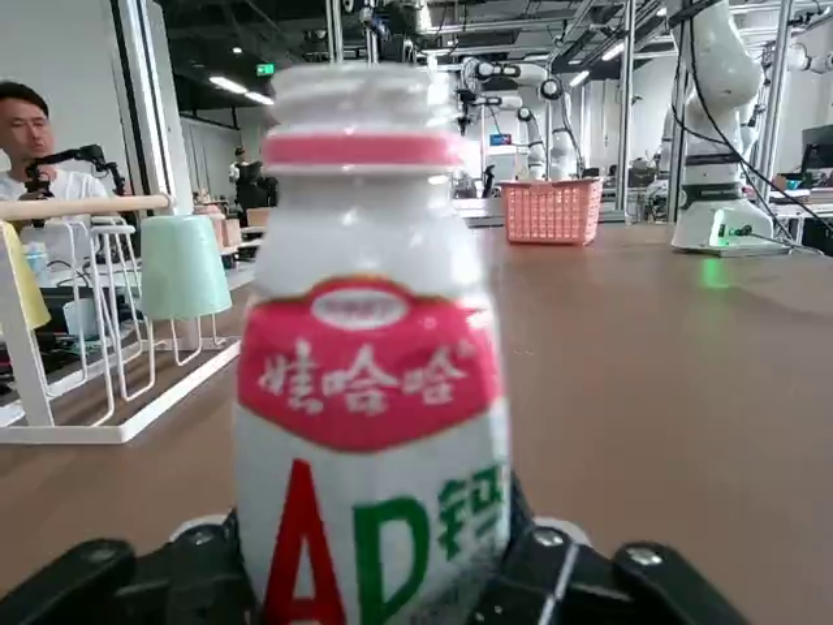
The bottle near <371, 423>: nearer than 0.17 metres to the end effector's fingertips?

Yes

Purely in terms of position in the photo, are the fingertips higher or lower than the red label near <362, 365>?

Lower

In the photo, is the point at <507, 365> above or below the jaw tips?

Above

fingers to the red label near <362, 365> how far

9.0 centimetres

